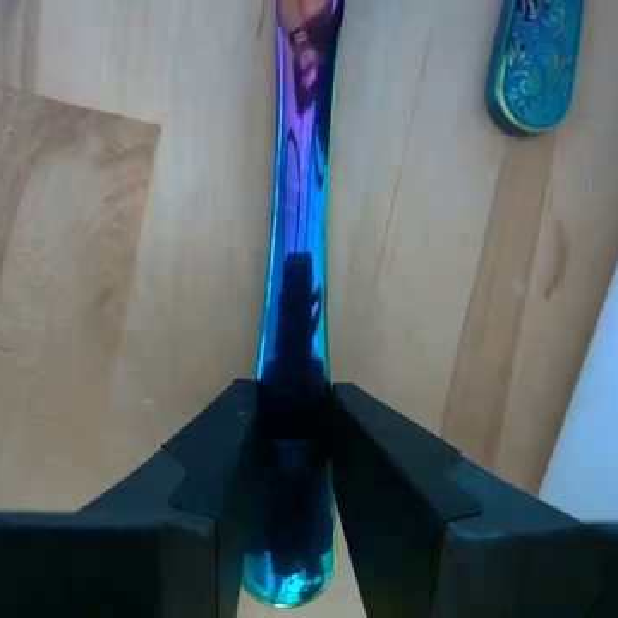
Which side of the fingers is the rainbow utensil at (301, 258) on, and how far over?
Right: 0.1cm
Teleop check: in the wrist view, should I jog up or down to line up with the rainbow utensil at (301, 258), and how far?
Up: 3.0cm
